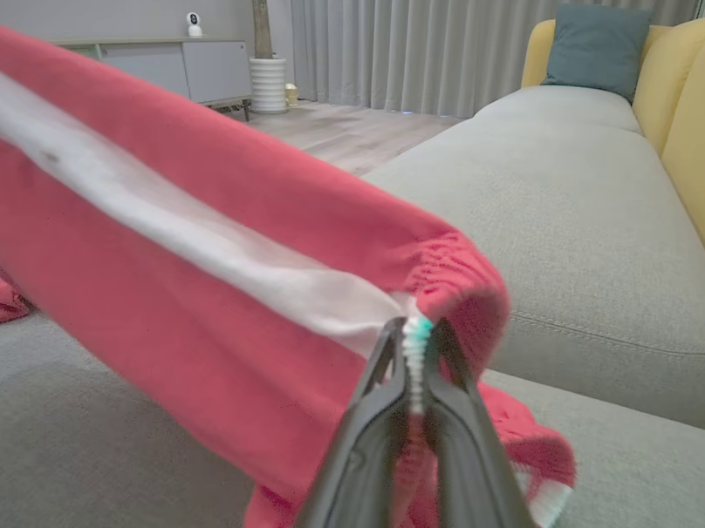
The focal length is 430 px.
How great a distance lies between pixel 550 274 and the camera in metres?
0.41

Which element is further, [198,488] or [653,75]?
[653,75]

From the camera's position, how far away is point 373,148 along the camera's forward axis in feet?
8.13

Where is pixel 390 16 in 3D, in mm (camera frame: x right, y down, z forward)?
(307, -1945, 3481)

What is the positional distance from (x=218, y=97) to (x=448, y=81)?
1745 mm

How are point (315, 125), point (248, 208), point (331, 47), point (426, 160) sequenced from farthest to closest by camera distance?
point (331, 47) > point (315, 125) > point (426, 160) > point (248, 208)

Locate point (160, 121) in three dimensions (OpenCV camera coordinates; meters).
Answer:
(-0.059, -0.044, 0.144)

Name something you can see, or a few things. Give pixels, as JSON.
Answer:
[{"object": "white band", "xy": [115, 196]}, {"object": "garment", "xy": [160, 340]}]

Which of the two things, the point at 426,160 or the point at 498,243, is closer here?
the point at 498,243

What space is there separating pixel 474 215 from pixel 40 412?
0.45m

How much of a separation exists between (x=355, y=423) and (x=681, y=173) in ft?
3.39

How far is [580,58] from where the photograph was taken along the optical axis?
213.1 centimetres

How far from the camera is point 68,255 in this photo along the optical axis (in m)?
0.17

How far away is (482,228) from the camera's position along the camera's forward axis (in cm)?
49.5

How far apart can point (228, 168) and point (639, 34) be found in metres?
2.65

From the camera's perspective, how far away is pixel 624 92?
6.760 ft

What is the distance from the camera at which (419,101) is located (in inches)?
142.68

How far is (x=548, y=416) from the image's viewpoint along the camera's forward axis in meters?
0.23
